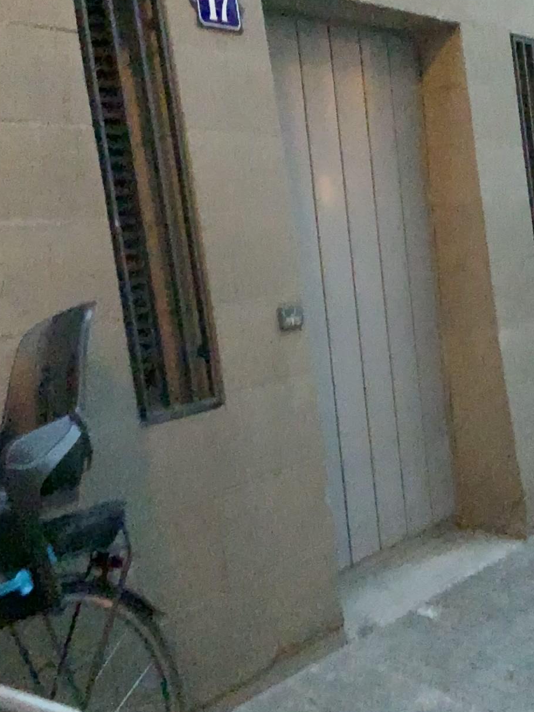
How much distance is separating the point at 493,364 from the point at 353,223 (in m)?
0.94

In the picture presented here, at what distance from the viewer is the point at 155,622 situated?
2.75 m

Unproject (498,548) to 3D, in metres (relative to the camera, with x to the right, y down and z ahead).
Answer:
(1.05, 0.87, 4.22)

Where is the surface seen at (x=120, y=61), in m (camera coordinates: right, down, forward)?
(-0.46, -0.92, 2.90)

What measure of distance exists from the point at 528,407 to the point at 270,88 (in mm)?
2048

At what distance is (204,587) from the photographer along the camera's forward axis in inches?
115

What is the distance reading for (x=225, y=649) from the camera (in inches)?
116

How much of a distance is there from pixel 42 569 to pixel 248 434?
114 cm

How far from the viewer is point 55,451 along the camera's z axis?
6.74ft

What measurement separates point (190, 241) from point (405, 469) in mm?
1787

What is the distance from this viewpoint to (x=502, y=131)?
4397 millimetres

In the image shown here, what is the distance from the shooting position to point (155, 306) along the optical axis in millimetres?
2974

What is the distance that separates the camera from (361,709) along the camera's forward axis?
283cm

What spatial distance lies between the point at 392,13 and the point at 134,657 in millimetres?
2832

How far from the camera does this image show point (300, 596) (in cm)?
323

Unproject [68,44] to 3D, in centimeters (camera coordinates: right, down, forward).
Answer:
(-56, -88, 263)

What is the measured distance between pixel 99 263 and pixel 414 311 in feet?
6.57

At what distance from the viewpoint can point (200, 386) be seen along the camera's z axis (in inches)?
118
